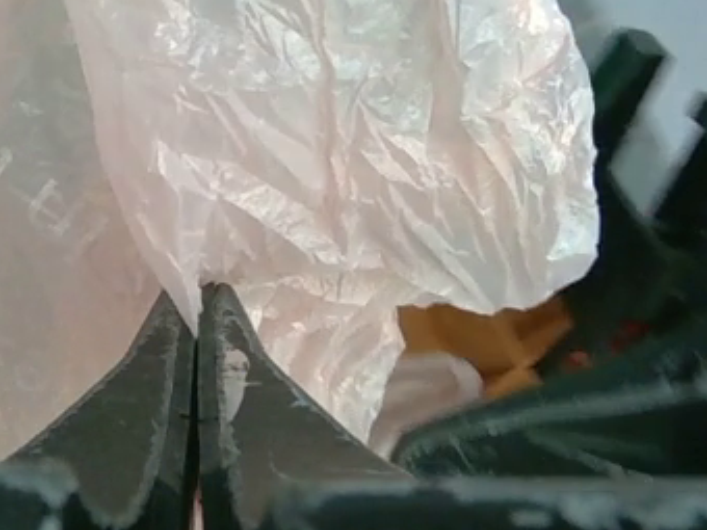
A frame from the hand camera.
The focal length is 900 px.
the spot at (236, 82) depth	13.2 centimeters
camera-nearest of the spot at (531, 123) and the spot at (645, 80)	the spot at (531, 123)
nearer to lens (the spot at (53, 283) / the spot at (668, 402))	the spot at (53, 283)
